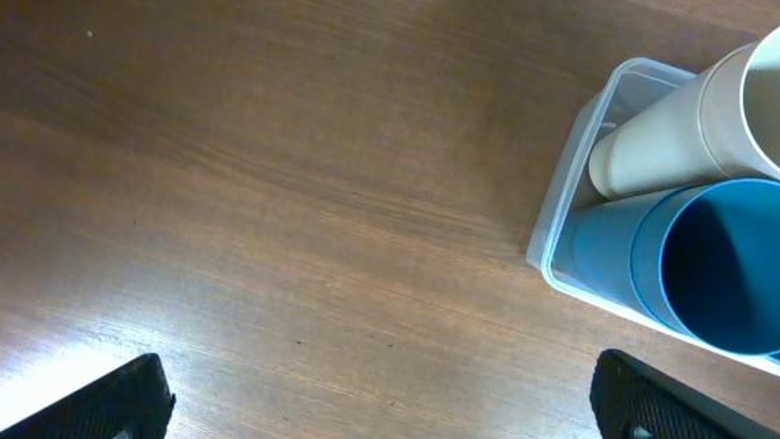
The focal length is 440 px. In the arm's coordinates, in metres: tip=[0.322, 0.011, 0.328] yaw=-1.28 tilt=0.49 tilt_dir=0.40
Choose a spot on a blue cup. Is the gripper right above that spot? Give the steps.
Blue cup: at (726, 254)
Spot straight below the gripper: (403, 264)
Error right in the picture: about 0.213 m
Error up in the picture: about 0.020 m
Picture right, in the arm's axes = (cos(yaw), sin(yaw)) = (cos(-1.28), sin(-1.28)) = (0.287, -0.958)
Picture up, in the arm's axes = (-sin(yaw), cos(yaw)) = (0.958, 0.287)
Move = error right * picture right + error up * picture up = 0.213 * (0.287, -0.958) + 0.020 * (0.958, 0.287) = (0.080, -0.198) m
Target = tip + move = (0.322, 0.011) + (0.080, -0.198) = (0.402, -0.187) m
Length of the move = sqrt(0.080^2 + (-0.198)^2) = 0.214 m
Lined up (within 0.02 m)? 0.214 >= 0.02, so no
